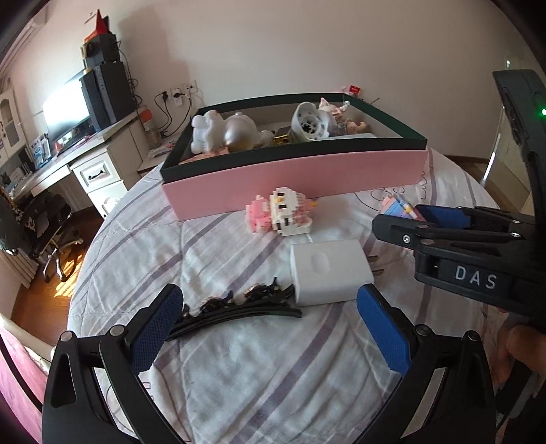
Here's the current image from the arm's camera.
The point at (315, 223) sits 0.18 metres from the camera.
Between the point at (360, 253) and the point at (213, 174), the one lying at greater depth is the point at (213, 174).
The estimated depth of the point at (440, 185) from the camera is 0.20 metres.
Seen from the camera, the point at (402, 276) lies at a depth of 0.13 metres.
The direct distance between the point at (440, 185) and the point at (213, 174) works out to 0.27 metres.
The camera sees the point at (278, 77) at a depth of 1.06 metres.
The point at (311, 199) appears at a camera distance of 0.20 metres.
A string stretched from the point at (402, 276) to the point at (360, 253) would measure 0.04 metres.
